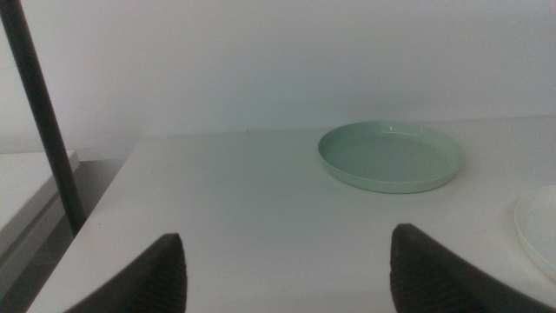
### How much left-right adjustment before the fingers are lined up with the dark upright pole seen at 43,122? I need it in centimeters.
Should be 22.7 cm left.

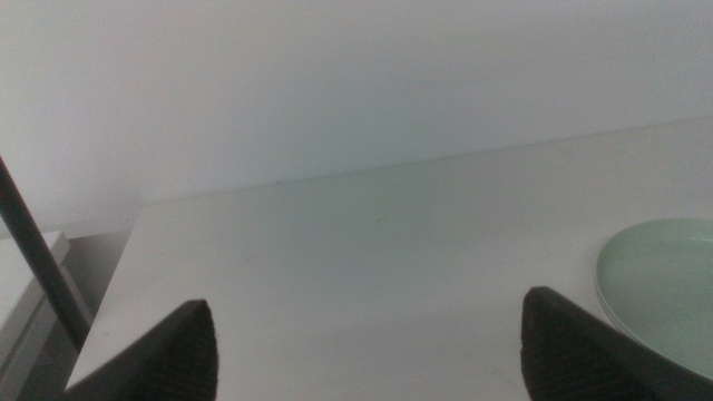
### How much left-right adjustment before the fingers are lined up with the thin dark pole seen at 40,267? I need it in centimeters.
Should be 25.6 cm left.

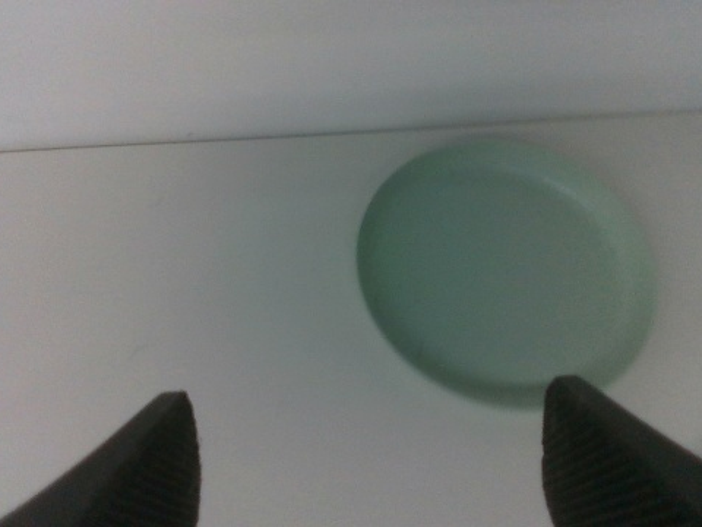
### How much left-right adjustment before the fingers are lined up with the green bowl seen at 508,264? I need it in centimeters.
Should be 9.9 cm right.

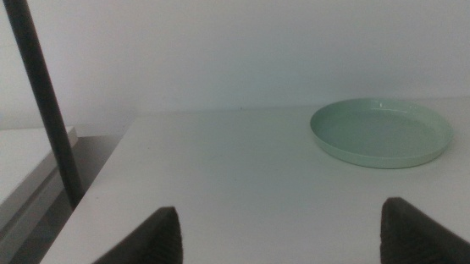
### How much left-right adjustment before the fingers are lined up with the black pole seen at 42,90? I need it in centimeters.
Should be 22.6 cm left.

